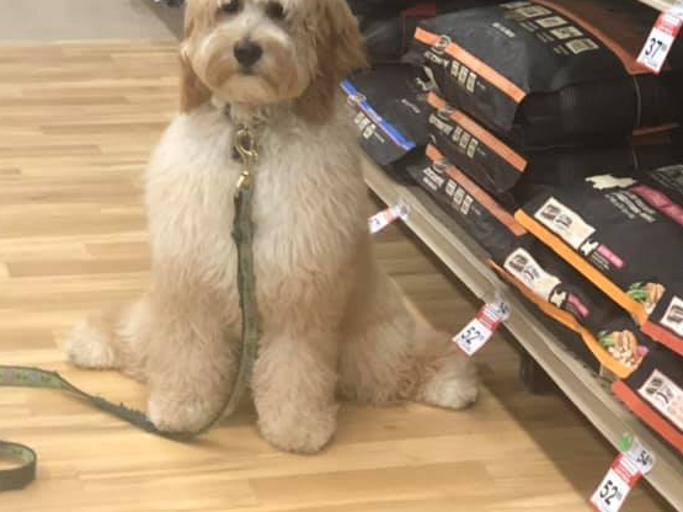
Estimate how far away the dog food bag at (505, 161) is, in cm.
260.5
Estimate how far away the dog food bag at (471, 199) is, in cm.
279.3
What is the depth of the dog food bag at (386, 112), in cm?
330.3
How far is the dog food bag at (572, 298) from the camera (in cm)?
233.0
